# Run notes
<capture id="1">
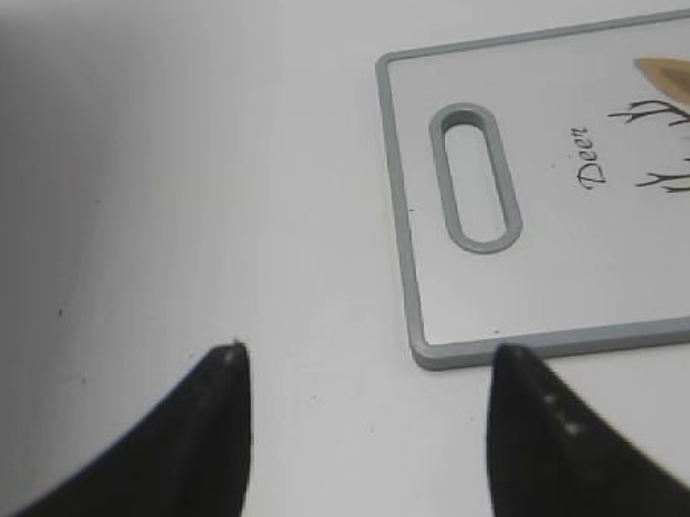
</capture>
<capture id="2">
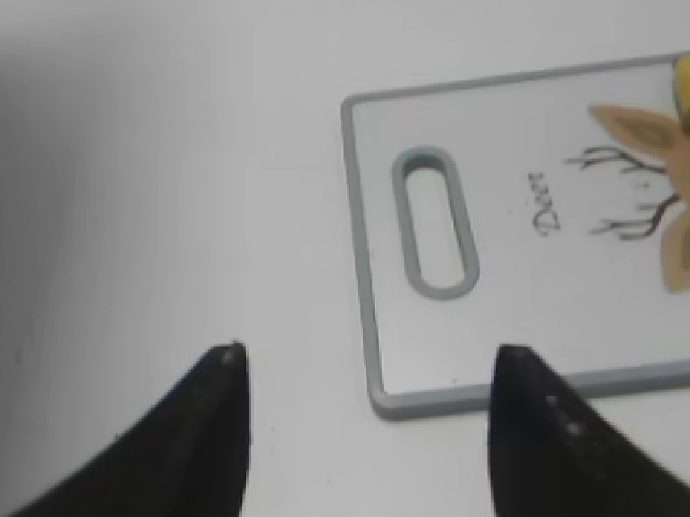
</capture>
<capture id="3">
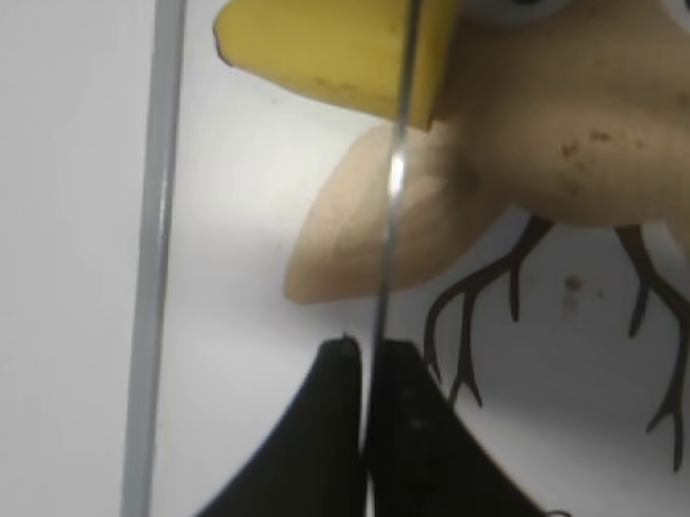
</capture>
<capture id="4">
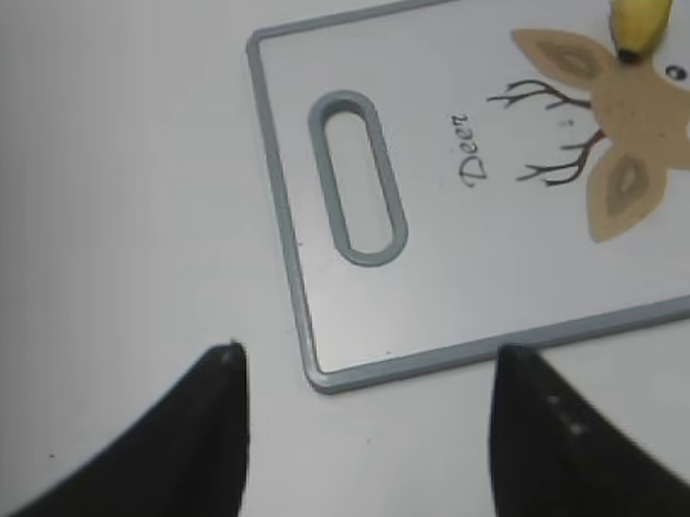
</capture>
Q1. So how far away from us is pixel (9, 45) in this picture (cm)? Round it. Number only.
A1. 46

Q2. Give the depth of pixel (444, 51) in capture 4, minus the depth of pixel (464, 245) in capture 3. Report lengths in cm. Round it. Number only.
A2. 26

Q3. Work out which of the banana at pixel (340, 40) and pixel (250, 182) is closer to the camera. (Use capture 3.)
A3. banana at pixel (340, 40)

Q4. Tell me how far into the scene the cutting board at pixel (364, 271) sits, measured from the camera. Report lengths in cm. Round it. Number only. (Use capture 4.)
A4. 39

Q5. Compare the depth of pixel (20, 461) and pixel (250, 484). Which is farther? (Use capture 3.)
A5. pixel (20, 461)

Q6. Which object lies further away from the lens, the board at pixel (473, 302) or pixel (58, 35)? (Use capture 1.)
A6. pixel (58, 35)

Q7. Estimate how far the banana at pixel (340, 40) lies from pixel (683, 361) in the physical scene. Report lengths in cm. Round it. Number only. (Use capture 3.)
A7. 11

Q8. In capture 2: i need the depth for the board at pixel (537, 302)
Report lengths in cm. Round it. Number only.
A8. 39

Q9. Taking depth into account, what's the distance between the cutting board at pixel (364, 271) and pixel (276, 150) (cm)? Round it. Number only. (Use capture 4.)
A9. 9

